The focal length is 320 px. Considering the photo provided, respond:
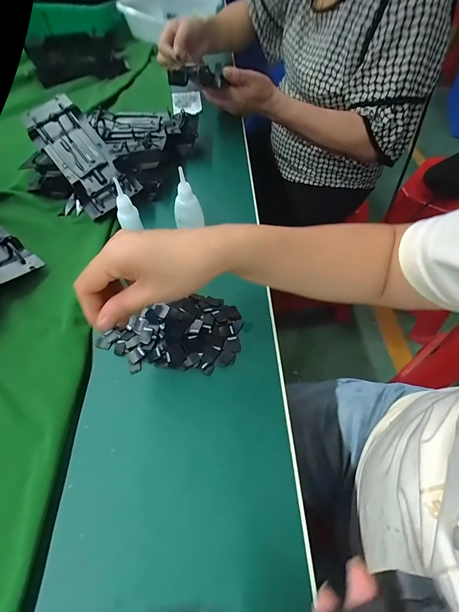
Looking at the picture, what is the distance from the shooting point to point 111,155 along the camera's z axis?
41.4 centimetres

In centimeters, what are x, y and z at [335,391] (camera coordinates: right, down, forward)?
(15.2, 12.3, 46.2)

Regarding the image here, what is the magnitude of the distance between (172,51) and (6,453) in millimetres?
642

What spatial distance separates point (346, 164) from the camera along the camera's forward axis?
0.69m

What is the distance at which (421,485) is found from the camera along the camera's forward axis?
26.3 cm

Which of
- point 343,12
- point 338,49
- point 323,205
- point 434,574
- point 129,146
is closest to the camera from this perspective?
point 434,574

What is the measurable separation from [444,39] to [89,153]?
534 mm

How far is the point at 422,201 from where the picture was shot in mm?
881

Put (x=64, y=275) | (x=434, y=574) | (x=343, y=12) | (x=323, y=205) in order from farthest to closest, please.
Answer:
(x=323, y=205)
(x=343, y=12)
(x=64, y=275)
(x=434, y=574)

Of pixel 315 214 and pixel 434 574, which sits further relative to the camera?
pixel 315 214

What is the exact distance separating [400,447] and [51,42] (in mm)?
879

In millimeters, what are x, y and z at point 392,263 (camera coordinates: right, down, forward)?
(152, -39, 301)

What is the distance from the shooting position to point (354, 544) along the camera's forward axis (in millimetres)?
335

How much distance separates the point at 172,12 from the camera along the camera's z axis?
0.83m

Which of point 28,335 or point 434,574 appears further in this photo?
point 28,335

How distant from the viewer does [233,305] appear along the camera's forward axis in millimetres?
332

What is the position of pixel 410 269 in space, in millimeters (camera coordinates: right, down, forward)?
(149, -30, 265)

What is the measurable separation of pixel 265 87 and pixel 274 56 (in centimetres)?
30.0

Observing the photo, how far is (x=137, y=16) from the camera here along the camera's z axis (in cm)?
74.3

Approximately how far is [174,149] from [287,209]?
1.547 feet

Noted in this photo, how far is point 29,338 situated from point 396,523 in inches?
14.92

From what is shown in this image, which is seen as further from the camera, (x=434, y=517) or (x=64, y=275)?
(x=64, y=275)

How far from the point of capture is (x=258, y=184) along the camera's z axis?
828mm
